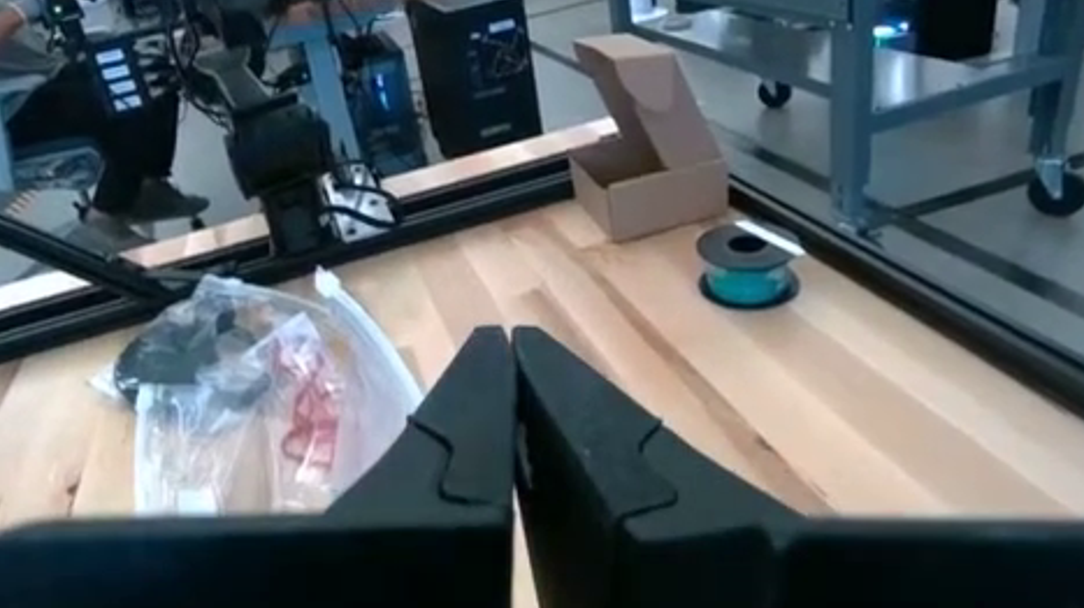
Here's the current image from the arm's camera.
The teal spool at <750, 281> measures 5.3cm across.
